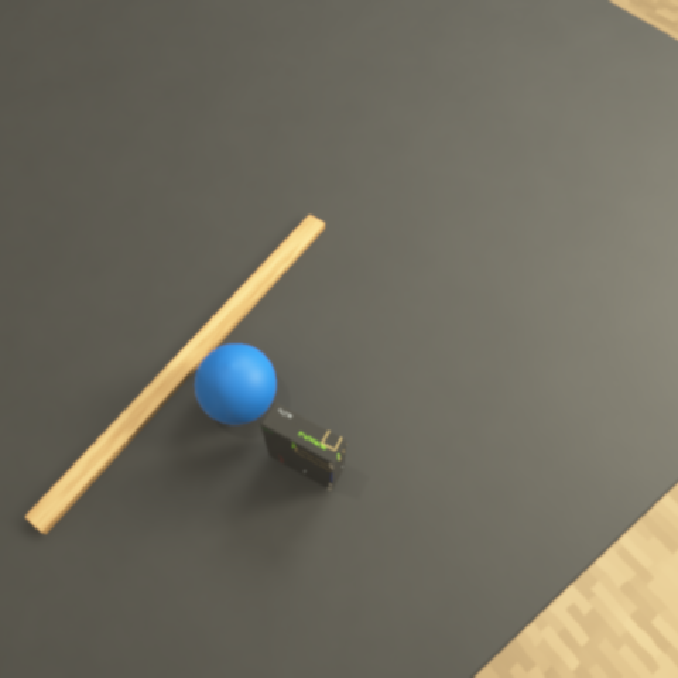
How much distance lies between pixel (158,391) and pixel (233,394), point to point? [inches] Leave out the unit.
2.9
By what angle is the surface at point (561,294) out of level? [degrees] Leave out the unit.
0
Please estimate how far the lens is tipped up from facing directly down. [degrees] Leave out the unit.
29
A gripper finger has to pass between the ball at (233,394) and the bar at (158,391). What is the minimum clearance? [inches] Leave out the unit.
0.8
